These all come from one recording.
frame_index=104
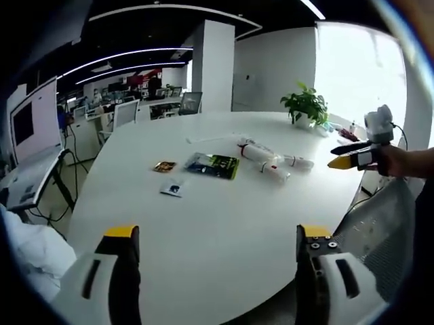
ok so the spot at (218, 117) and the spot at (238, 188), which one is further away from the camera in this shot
the spot at (218, 117)
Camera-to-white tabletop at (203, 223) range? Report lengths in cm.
26.2 cm
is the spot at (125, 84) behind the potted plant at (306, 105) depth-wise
yes
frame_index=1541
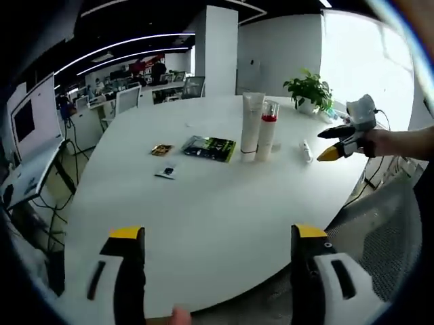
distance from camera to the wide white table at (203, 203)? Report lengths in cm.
27.5 cm
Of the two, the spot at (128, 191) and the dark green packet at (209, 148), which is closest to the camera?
the spot at (128, 191)
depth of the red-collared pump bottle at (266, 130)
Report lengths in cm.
34.2 cm
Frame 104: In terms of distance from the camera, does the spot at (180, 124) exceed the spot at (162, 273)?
yes
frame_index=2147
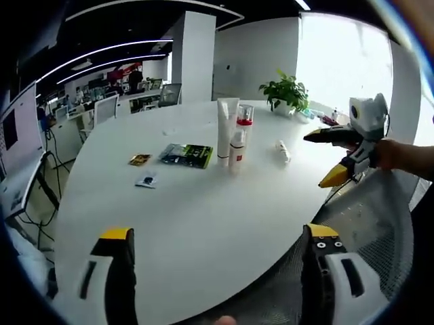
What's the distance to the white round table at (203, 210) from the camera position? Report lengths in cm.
27.4 cm
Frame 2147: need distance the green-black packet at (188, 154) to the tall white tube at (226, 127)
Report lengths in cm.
16.4 cm
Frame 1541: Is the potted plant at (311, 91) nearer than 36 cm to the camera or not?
no
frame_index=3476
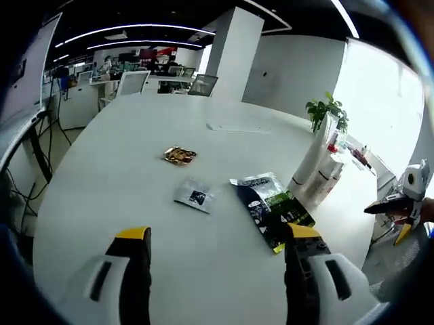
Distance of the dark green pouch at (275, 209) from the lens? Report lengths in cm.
23.0 cm
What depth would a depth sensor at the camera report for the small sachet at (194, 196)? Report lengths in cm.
22.2 cm
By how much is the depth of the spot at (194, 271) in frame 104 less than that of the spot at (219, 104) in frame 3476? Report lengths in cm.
62.8 cm
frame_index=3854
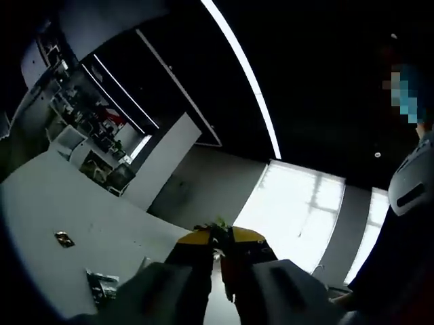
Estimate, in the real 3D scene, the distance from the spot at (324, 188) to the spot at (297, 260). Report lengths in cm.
135.2 cm
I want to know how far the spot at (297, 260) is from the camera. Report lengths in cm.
163.1 cm
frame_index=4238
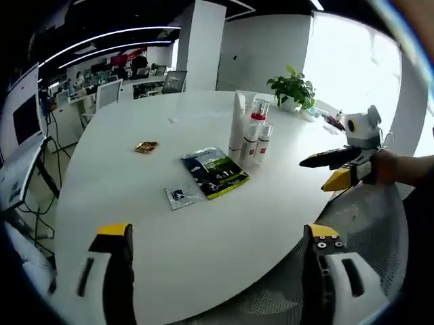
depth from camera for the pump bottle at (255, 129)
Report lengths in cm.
30.9 cm
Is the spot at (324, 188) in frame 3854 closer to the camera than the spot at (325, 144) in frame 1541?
no
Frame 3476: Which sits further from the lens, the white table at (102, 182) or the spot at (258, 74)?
the spot at (258, 74)
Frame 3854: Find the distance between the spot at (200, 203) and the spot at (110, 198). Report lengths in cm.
243.6 cm
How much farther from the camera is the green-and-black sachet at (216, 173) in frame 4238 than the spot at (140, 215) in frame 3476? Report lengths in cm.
16.7 cm
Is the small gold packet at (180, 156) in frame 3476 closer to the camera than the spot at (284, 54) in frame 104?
yes
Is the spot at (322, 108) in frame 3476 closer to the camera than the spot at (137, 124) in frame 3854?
yes
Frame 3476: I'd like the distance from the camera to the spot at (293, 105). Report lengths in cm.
242.5 cm
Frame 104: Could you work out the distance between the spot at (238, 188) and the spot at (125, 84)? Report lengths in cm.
522.4 cm
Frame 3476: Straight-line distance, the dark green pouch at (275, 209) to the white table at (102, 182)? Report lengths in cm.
31.2 cm
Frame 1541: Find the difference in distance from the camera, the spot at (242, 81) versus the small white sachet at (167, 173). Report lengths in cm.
297.1 cm
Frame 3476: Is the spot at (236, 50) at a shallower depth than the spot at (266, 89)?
yes
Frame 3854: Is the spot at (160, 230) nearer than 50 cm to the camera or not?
no
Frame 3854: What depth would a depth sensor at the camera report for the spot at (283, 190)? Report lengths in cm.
249.9 cm
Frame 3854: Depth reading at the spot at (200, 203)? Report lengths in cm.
311.5 cm
